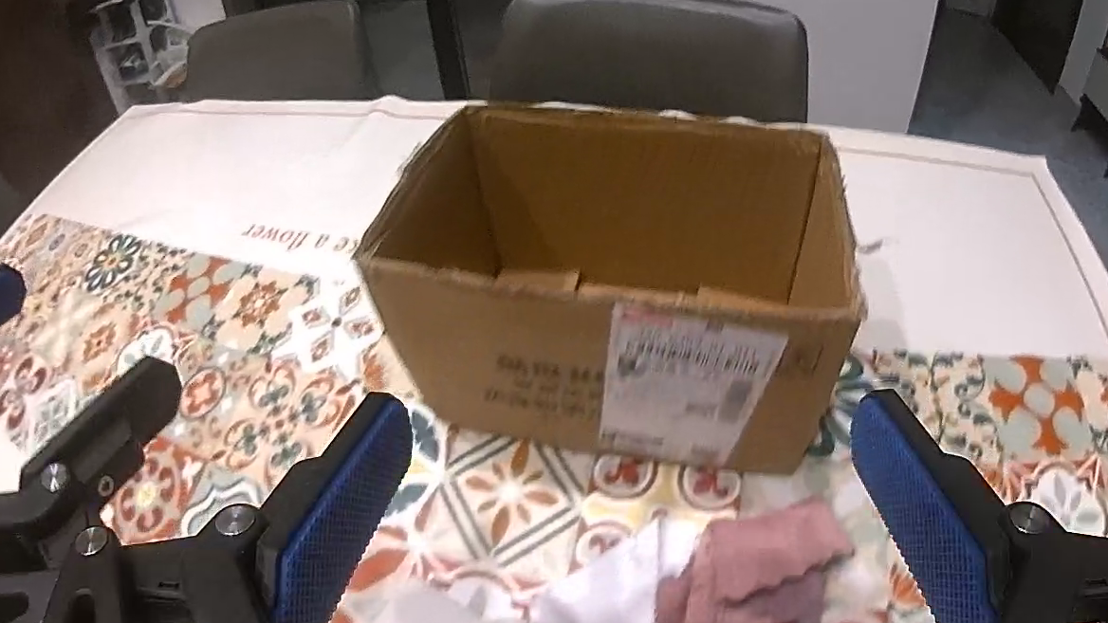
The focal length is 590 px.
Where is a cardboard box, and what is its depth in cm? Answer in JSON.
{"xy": [659, 281], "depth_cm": 42.0}
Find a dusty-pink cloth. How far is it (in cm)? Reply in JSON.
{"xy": [754, 576], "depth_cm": 25.3}
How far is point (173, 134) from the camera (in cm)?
66.8
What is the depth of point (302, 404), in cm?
35.8
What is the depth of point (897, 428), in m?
0.096
